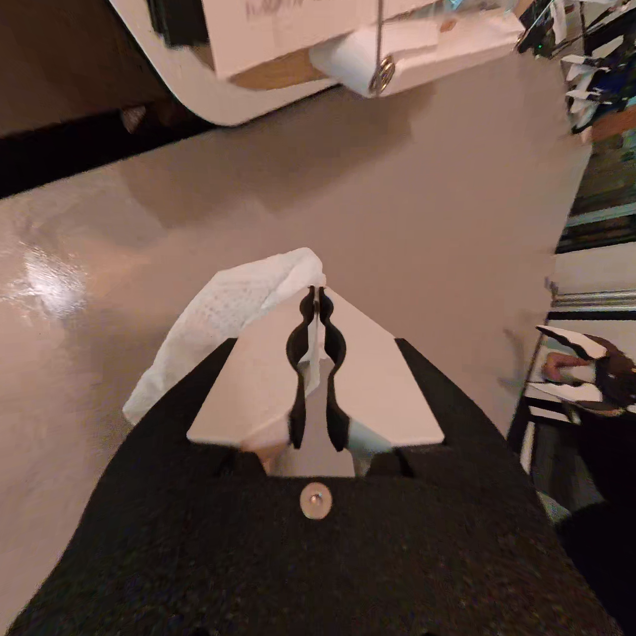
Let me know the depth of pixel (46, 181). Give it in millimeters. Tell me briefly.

About 117 mm from the camera.

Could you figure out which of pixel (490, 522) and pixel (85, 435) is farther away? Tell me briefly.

Pixel (85, 435), by depth.

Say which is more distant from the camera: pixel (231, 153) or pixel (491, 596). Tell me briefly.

It's pixel (231, 153).

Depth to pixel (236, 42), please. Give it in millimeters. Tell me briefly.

62 mm or so.

